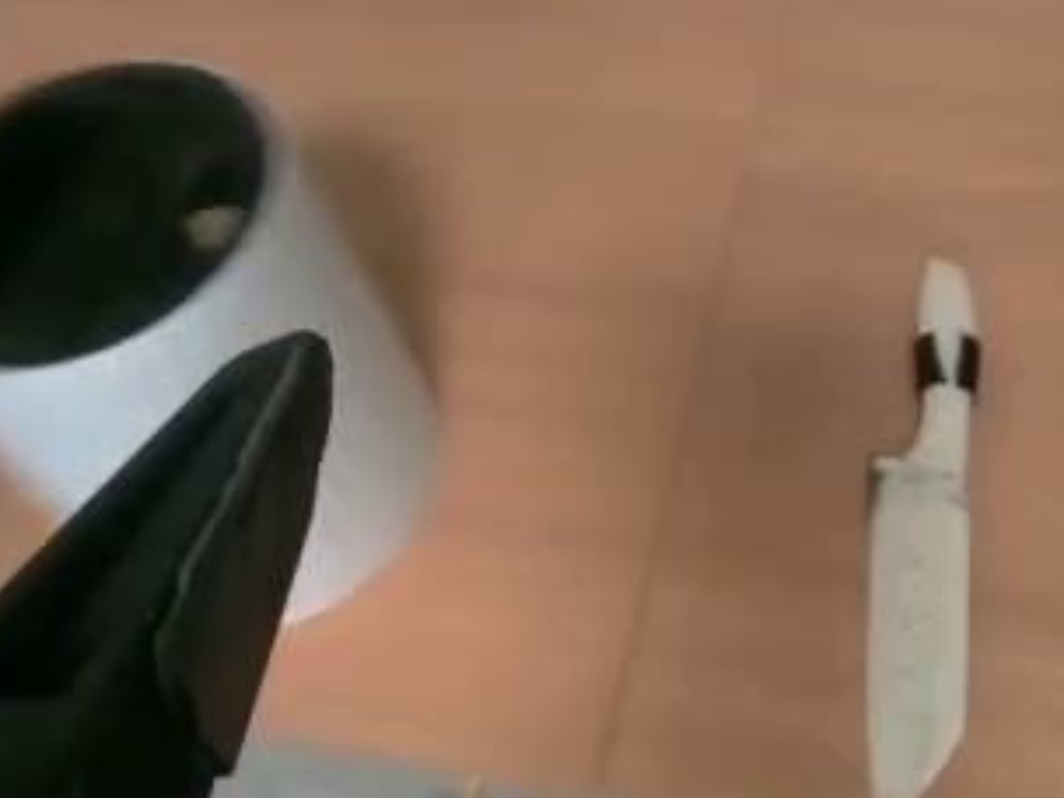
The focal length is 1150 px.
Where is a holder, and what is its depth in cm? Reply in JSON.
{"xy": [145, 320], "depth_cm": 37.2}
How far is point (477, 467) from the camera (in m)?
0.553
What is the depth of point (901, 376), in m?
0.559
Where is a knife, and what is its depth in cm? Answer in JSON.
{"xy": [918, 568], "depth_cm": 48.7}
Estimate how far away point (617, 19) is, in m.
0.738
